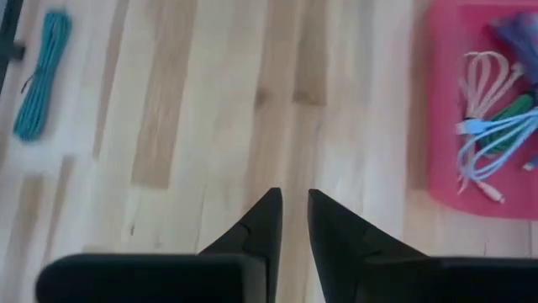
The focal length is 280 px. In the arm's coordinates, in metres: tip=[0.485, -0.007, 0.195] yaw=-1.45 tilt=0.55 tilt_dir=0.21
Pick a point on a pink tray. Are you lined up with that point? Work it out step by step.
Pink tray: pixel (472, 32)
Where the gripper would land: (290, 204)
Offset right in the picture ≈ 0.213 m
Offset up in the picture ≈ 0.194 m
Picture right, in the arm's axes = (cos(yaw), sin(yaw)) = (cos(-1.45), sin(-1.45)) = (0.121, -0.993)
Picture up, in the arm's axes = (-sin(yaw), cos(yaw)) = (0.993, 0.121)
Move = offset right · picture right + offset up · picture up = 0.213 · (0.121, -0.993) + 0.194 · (0.993, 0.121) = (0.218, -0.188) m
New position = tip + move = (0.485, -0.007) + (0.218, -0.188) = (0.703, -0.195) m
Length of the move = √(0.218² + (-0.188)²) = 0.288 m
Lined up (within 0.02 m)? 0.288 ≥ 0.02, so no
